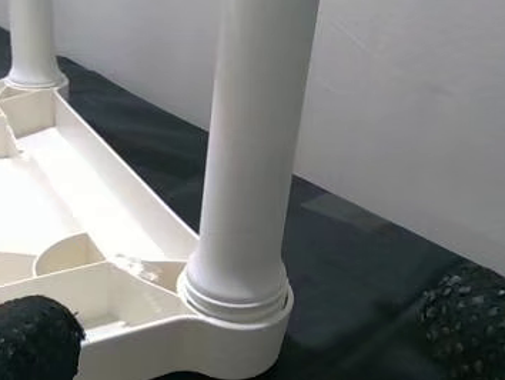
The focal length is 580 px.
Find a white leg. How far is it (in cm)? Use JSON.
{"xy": [236, 283], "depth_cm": 33.1}
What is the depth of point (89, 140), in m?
0.53
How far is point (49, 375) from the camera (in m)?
0.08
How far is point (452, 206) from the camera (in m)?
0.51
